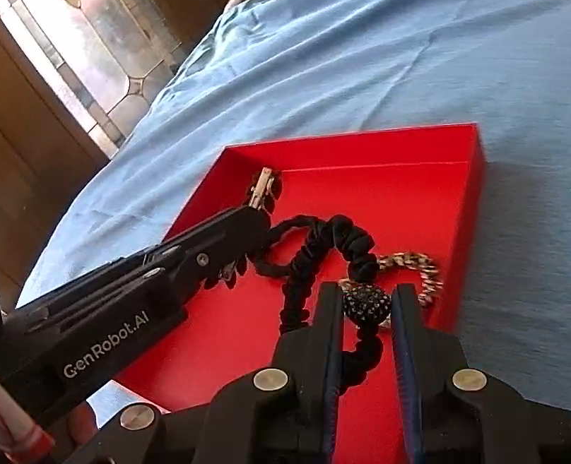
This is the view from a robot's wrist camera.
<question>Under 20cm from the camera, point x=90, y=308? Write 1 for yes and 0 for no.</question>
<answer>1</answer>
<question>From the camera's viewpoint, is point x=499, y=44 closer in than point x=411, y=342? Write 1 for yes and 0 for no.</question>
<answer>0</answer>
<question>How far is point x=199, y=272 located from point x=90, y=308?</question>
<answer>5.1cm.</answer>
<question>Quick sanity check: point x=75, y=342 more than 20cm out from the camera? Write 1 for yes and 0 for no.</question>
<answer>0</answer>
<question>Which has the larger depth value, point x=199, y=272 or point x=487, y=313?</question>
<answer>Point x=487, y=313.</answer>
<question>How far from the camera would you say point x=472, y=250 is?</question>
<answer>25.1cm.</answer>
<question>Point x=75, y=342 from point x=487, y=313, distance?</question>
<answer>20.3cm.</answer>
